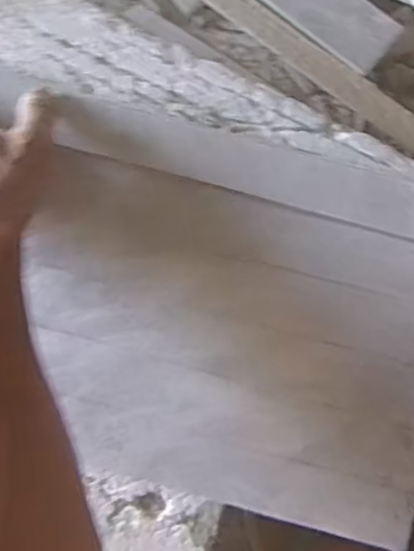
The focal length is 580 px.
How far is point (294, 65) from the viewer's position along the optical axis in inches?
20.56

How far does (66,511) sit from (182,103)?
28.5 cm

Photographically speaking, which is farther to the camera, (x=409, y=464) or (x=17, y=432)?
(x=409, y=464)

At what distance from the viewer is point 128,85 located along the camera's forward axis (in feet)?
1.491

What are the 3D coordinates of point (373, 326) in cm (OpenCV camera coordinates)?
(12.6, 3.6, 43.0)

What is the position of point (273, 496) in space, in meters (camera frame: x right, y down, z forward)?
(0.051, 0.155, 0.443)

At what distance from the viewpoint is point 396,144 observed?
516mm

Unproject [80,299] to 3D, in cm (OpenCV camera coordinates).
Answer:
(-9.0, 1.4, 45.0)

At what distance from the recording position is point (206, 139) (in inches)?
16.73

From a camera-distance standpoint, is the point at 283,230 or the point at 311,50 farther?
the point at 311,50

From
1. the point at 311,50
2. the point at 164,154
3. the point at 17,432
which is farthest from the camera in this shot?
the point at 311,50

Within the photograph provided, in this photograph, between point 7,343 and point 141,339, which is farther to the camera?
point 141,339

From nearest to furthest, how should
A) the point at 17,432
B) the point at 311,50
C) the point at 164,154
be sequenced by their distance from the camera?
the point at 17,432
the point at 164,154
the point at 311,50

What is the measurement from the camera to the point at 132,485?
1.527 ft

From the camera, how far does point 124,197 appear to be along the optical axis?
43.3 cm

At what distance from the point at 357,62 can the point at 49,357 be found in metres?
0.362

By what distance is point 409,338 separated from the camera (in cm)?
42.5

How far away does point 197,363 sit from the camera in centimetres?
44.8

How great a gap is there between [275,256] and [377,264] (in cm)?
7.7

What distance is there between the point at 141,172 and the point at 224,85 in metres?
0.097

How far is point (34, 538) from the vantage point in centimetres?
31.2

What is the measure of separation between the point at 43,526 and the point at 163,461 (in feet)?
0.486

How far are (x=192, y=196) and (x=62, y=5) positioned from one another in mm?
193
